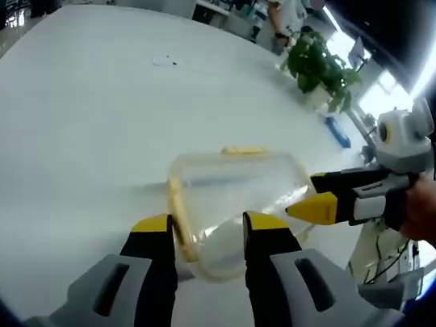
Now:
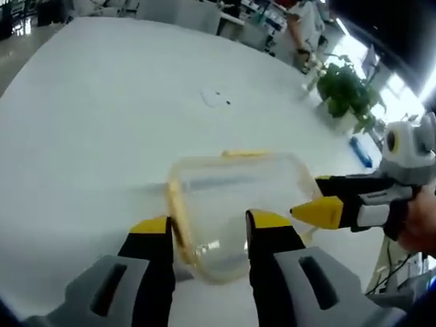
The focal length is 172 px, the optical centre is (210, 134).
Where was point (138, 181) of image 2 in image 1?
[75, 107]
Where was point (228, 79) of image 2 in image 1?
[185, 49]
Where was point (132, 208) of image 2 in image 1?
[64, 124]
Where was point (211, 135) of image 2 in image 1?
[147, 83]
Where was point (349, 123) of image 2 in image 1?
[320, 99]
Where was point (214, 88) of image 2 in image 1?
[166, 54]
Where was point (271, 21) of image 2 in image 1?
[261, 13]
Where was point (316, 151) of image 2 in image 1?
[272, 114]
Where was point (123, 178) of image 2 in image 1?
[66, 105]
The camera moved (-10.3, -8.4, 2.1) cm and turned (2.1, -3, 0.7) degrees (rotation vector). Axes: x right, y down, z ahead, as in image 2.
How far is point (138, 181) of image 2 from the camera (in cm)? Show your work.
Match in image 1: (75, 107)
Lens distortion: too large to triangulate
Estimated depth ≈ 18.2 cm
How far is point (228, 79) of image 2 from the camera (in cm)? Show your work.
Match in image 1: (185, 49)
Lens distortion: too large to triangulate
Estimated depth ≈ 45.6 cm
